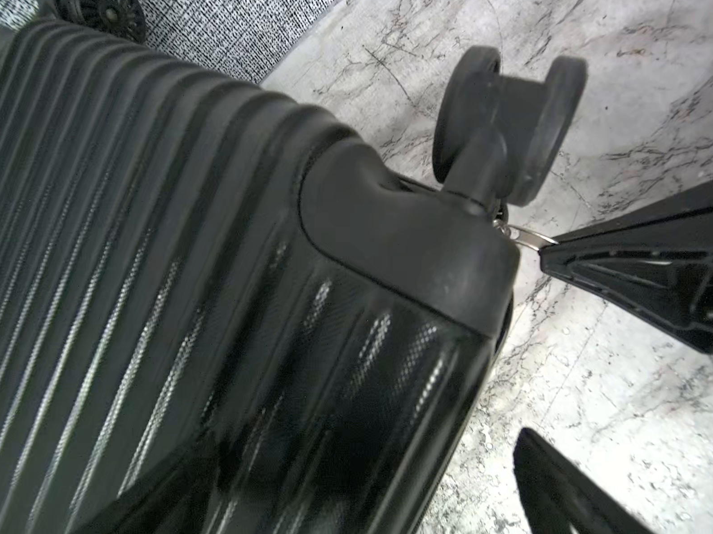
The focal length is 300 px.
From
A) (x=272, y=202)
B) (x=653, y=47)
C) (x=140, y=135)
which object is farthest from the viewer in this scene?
(x=653, y=47)

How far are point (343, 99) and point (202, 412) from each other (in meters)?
0.317

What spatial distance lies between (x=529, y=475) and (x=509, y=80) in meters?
0.102

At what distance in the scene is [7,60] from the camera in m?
0.143

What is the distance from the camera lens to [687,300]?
12.7 centimetres

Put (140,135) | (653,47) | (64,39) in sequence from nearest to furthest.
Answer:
(140,135) < (64,39) < (653,47)

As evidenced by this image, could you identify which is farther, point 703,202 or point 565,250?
point 565,250

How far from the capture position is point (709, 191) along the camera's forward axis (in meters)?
0.108

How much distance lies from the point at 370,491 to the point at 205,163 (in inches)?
3.96

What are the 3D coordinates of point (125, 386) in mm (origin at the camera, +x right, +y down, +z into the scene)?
(-79, 38, 102)

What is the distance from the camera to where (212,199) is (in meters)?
0.097

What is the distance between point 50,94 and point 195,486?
0.543ft

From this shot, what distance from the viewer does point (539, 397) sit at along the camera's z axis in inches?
9.49

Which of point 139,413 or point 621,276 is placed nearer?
point 139,413

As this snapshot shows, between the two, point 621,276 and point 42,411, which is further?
point 621,276

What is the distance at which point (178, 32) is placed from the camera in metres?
0.372

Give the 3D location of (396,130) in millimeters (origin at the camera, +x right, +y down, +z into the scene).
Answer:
(40, -127, 301)

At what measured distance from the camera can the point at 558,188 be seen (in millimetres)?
249

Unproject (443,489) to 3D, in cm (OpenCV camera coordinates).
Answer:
(7.5, 18.1, 25.9)

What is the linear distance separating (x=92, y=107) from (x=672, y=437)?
38.4 cm

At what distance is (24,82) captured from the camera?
140mm

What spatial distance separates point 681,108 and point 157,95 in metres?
0.341

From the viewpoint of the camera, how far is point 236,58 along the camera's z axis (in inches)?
15.08
